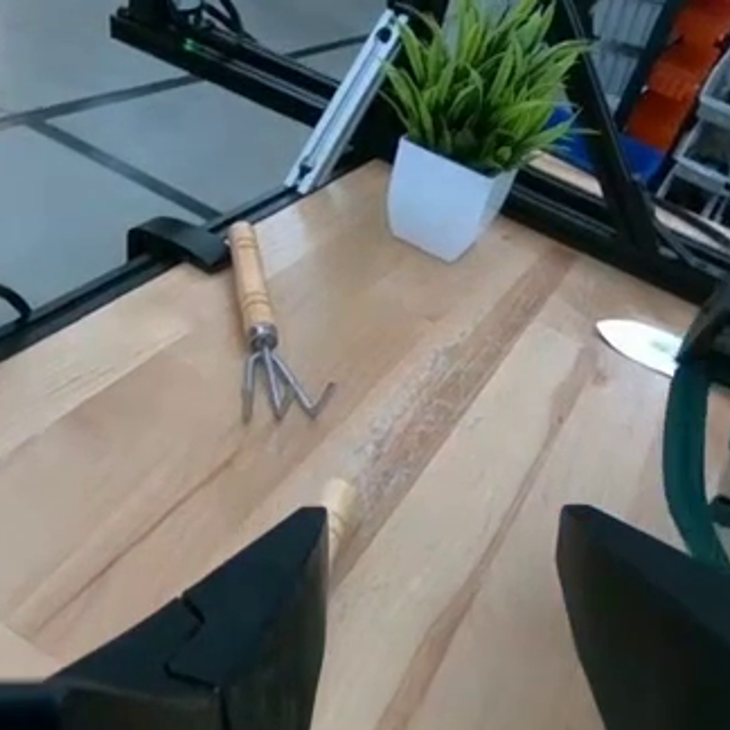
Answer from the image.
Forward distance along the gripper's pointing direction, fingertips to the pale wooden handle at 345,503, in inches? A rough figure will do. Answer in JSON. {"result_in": 7}
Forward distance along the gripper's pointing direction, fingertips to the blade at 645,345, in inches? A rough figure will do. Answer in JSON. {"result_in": 14}
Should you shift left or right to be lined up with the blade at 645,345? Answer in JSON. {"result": "right"}
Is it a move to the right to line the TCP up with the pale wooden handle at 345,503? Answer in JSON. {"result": false}
